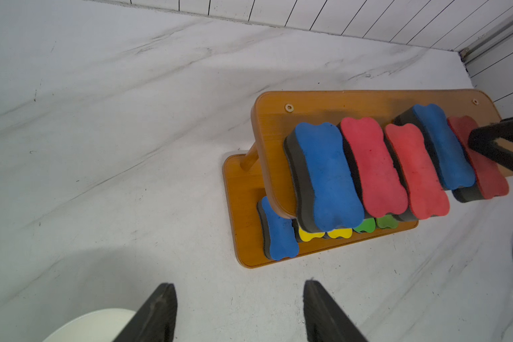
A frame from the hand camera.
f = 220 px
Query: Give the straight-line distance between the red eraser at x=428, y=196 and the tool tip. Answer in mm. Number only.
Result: 159
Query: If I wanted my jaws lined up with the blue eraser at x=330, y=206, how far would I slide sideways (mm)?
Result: right by 60
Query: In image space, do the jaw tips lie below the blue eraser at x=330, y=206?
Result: yes
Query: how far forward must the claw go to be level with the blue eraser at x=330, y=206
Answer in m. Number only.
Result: 0.052
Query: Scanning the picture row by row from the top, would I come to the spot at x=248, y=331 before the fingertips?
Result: no
